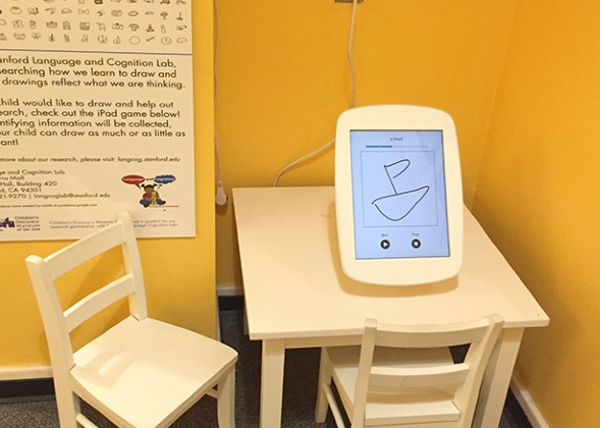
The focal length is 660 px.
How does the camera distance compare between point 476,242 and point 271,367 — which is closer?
point 271,367

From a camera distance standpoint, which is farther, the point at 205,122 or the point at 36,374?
the point at 36,374

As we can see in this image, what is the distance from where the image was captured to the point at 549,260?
1.93 metres

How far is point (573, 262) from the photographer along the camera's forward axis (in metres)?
1.82

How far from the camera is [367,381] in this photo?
5.01 ft

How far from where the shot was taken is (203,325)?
2.09m

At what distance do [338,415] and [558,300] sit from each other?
28.1 inches

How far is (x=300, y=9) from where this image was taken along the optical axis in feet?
6.69

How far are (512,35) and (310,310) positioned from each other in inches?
45.5

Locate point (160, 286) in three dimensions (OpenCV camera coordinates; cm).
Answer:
(-42, 22, 199)

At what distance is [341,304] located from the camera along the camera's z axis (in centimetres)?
170

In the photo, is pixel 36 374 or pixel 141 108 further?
pixel 36 374

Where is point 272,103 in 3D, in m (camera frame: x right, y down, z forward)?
(-0.09, -0.36, 2.17)

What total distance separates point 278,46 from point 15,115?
0.83 metres

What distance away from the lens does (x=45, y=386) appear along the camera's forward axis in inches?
82.4

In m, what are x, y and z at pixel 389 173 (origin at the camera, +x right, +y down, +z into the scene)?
(0.24, -0.11, 1.78)

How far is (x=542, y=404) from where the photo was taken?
2004 millimetres

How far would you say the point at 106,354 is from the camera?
70.8 inches

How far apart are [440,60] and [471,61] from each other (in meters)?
0.11

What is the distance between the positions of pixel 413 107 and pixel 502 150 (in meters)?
0.56

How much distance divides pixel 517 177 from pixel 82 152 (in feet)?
4.33
